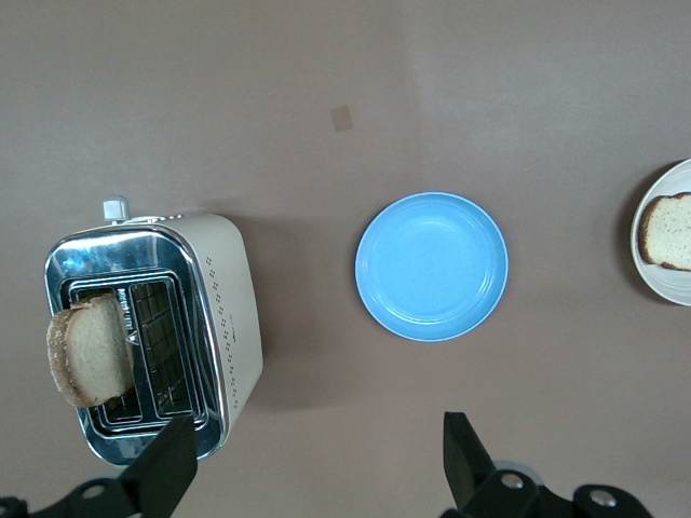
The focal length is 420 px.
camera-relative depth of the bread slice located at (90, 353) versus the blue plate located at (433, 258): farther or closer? Closer.
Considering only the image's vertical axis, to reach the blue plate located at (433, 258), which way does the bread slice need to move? Up.
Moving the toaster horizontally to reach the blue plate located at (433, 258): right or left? Right.
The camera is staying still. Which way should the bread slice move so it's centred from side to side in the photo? Right.
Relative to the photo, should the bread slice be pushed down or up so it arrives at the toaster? Up.
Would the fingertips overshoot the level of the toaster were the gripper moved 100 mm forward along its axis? No.
